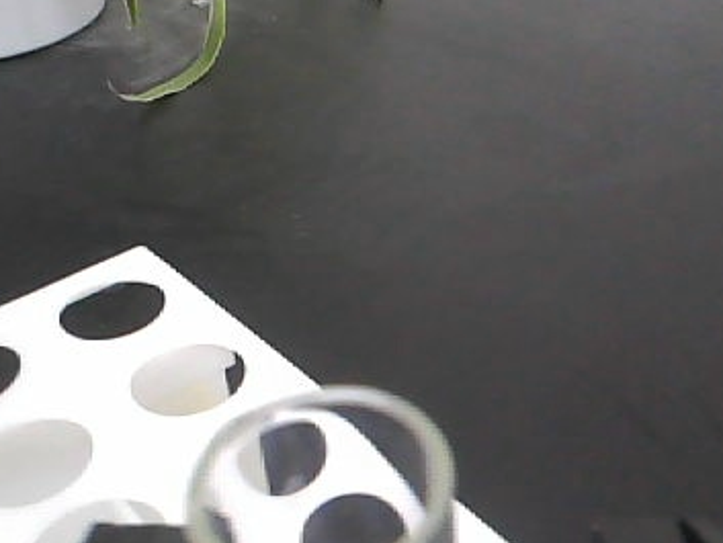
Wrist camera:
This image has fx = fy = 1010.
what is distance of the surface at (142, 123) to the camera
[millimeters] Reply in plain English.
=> From the lens, the surface at (142, 123) is about 523mm away.
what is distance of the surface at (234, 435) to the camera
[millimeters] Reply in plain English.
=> From the lens, the surface at (234, 435) is about 124mm away.
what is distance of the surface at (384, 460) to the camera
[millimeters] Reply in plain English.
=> From the lens, the surface at (384, 460) is about 142mm away.
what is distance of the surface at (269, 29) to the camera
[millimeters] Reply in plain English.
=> From the lens, the surface at (269, 29) is about 615mm away.
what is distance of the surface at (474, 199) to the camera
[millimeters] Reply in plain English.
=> From the lens, the surface at (474, 199) is about 443mm away.
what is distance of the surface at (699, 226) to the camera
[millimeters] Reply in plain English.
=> From the lens, the surface at (699, 226) is about 414mm away.
